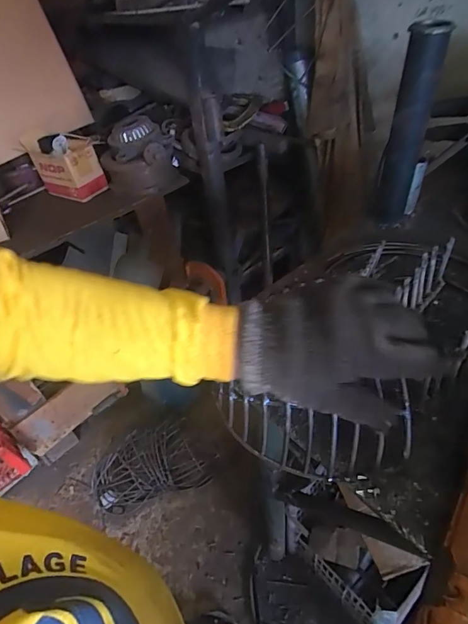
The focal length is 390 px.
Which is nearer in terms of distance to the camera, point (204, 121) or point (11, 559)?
point (11, 559)

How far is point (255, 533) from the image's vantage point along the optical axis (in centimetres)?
116.4

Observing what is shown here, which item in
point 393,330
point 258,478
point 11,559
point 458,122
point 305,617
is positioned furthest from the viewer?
point 258,478

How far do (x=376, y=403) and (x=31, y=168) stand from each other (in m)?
1.407

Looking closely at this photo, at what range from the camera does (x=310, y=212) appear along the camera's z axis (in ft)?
4.487

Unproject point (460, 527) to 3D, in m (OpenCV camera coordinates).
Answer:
(0.172, 0.163, 0.305)

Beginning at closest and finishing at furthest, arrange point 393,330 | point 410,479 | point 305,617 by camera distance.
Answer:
1. point 393,330
2. point 410,479
3. point 305,617

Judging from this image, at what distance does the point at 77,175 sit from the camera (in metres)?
1.141

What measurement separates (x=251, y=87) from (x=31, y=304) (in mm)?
1502

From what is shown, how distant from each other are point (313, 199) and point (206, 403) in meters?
0.795

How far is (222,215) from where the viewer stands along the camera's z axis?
1404 mm

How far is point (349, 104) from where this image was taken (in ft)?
3.176

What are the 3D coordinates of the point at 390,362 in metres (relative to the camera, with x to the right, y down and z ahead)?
(0.115, 0.037, 0.290)

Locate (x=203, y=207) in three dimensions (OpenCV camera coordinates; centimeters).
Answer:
(-11.0, -38.0, 139.4)

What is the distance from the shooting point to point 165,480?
1.255m

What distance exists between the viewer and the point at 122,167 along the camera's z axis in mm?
1123

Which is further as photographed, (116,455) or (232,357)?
(116,455)

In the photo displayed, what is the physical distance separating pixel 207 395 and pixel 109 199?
29.09 inches

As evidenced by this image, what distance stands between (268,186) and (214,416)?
0.805 metres

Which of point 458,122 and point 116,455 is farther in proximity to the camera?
point 116,455

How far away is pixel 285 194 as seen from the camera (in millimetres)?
1349

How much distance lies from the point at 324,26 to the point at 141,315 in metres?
1.016

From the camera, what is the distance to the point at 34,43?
1.186m
